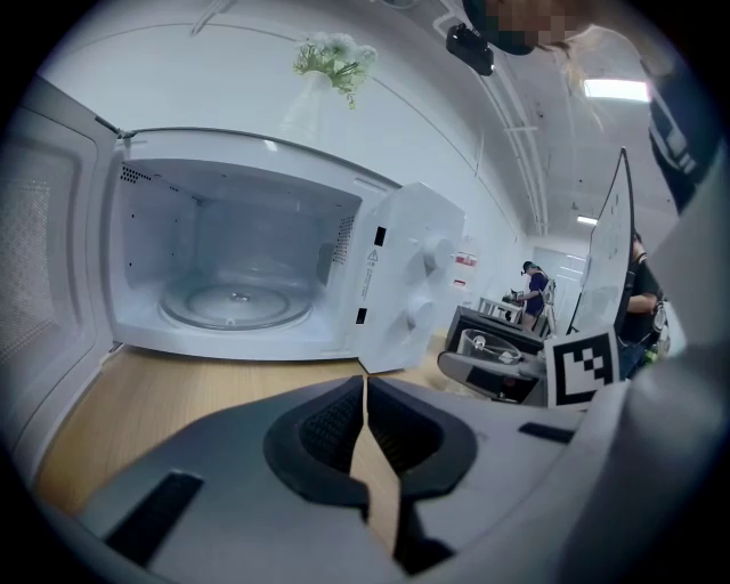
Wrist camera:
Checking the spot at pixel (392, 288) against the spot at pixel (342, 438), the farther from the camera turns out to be the spot at pixel (392, 288).
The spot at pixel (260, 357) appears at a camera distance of 18 cm.
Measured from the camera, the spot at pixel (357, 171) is 17 cm away.
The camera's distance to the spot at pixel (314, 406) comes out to 7 cm.
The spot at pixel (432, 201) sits 18 cm from the camera.
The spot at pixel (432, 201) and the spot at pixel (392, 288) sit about 11 cm from each other.
